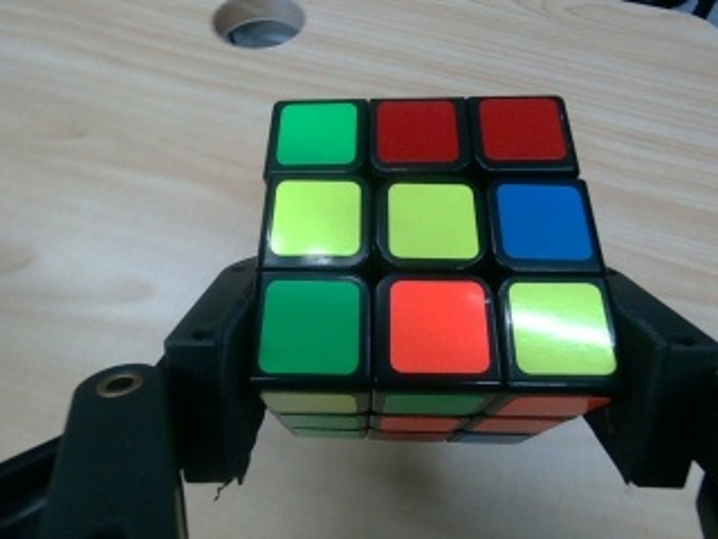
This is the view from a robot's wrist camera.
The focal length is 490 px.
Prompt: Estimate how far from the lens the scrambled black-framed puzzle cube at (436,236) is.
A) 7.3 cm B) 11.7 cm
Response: A

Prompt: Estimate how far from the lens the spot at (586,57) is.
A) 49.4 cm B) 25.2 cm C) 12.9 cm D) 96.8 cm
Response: B

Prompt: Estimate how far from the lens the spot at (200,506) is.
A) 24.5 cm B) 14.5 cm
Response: B

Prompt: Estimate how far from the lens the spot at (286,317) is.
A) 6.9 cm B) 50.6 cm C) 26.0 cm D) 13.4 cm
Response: A

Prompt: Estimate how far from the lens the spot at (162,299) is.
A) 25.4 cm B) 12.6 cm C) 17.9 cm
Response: C

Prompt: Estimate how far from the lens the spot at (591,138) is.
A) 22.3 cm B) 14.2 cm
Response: A

